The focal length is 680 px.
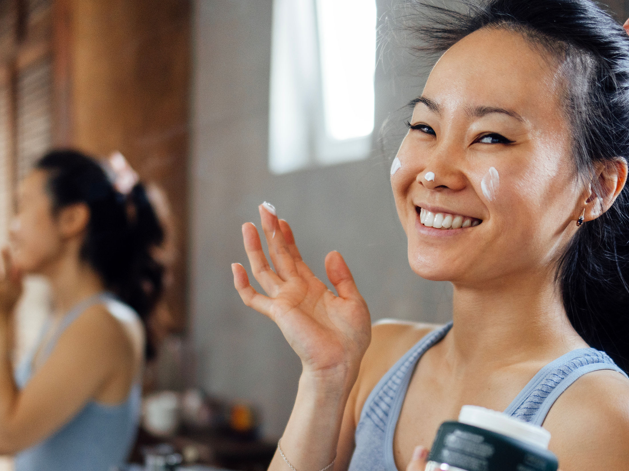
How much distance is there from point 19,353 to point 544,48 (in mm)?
1198

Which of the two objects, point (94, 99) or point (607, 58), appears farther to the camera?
point (94, 99)

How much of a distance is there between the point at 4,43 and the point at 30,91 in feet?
0.43

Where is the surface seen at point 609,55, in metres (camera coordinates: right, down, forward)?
(0.29, -0.18, 0.67)

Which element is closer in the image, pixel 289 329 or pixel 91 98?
pixel 289 329

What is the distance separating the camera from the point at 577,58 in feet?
2.18

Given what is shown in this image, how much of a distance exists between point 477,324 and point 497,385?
69 mm

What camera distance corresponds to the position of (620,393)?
61 centimetres

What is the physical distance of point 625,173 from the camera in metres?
0.68

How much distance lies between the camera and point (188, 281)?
1.32 metres

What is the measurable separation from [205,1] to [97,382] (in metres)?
0.77

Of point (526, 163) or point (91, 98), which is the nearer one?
point (526, 163)

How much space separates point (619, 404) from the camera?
60 centimetres

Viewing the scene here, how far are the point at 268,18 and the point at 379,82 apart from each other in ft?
1.03

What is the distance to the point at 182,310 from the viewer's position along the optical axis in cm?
132

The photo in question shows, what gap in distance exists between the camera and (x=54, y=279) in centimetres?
142

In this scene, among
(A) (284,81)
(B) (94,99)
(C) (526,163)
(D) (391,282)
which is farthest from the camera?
(B) (94,99)

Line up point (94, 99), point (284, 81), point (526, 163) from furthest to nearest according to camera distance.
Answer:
point (94, 99)
point (284, 81)
point (526, 163)

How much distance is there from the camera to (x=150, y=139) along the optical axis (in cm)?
135

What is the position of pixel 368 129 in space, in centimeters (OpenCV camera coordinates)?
(8, -16, 102)

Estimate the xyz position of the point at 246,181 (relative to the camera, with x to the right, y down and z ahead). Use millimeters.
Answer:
(-122, -96, 1206)

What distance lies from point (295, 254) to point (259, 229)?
41cm

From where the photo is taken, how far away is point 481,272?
26.8 inches
